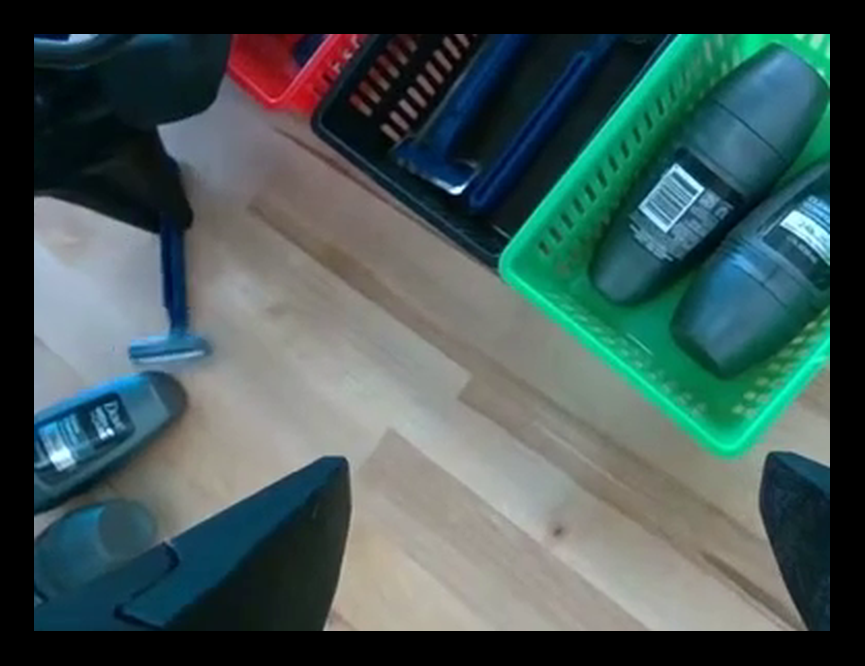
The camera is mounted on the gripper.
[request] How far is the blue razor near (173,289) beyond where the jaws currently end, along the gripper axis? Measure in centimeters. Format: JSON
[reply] {"answer_cm": 25.5}
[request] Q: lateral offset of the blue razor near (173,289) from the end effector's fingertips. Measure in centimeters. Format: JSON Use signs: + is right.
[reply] {"right_cm": -19.0}
